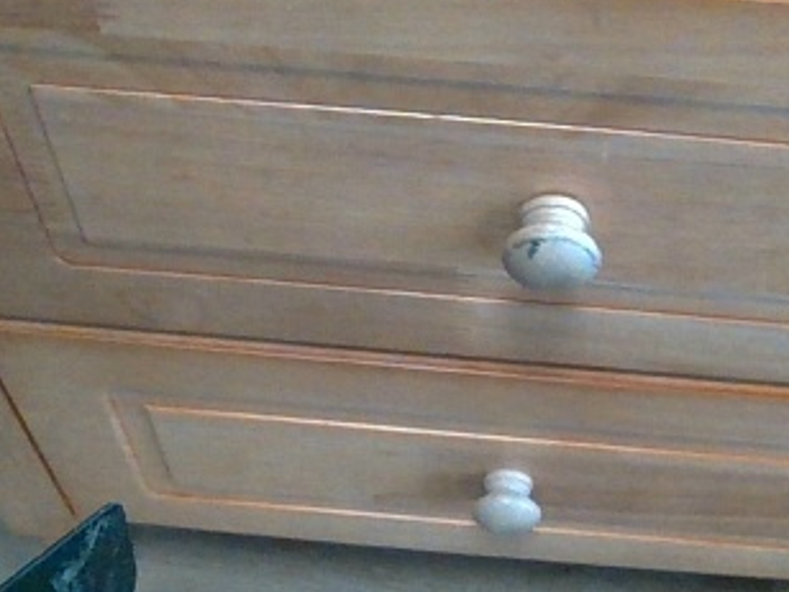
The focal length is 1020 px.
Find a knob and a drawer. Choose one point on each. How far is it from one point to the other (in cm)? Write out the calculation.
Knob: pixel (554, 252), depth ≈ 25.8 cm
Drawer: pixel (280, 442), depth ≈ 38.0 cm
Offset across the image ≈ 11.1 cm
Depth offset = 38.0 - 25.8 = 12.2 cm
Straight-line distance = sqrt(offset across the image^2 + depth offset^2) = sqrt(11.1^2 + 12.2^2) = 16.5 cm
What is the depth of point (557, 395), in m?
0.34
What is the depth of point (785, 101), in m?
0.24
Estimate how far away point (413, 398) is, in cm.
34.8
